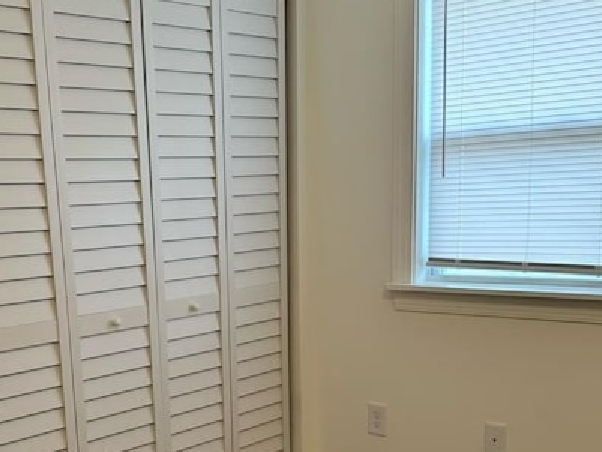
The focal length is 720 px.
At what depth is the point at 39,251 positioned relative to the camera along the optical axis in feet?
6.57

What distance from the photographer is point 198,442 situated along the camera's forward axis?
247 centimetres

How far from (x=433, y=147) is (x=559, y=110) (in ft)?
1.37

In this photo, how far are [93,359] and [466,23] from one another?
162 centimetres

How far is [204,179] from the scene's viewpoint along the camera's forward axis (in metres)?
2.44

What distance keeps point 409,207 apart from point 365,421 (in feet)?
2.71

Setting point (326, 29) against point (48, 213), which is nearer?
point (48, 213)

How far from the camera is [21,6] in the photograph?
1.95 meters

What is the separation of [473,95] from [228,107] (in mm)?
815

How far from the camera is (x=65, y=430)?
2.08 meters

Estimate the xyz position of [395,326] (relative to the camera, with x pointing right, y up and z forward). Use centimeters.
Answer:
(34, -37, 262)

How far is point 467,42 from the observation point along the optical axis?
2.47 meters

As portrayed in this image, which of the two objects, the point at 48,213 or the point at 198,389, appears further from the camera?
the point at 198,389

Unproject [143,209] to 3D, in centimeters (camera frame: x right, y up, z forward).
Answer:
(-50, 5, 225)

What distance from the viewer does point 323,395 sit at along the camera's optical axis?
2814mm

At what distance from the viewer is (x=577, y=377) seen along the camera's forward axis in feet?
7.54

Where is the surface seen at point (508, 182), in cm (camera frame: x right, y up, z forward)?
(67, 14, 242)

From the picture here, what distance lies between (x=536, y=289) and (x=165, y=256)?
119cm

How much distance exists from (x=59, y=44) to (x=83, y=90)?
14cm

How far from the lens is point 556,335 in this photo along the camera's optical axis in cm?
233
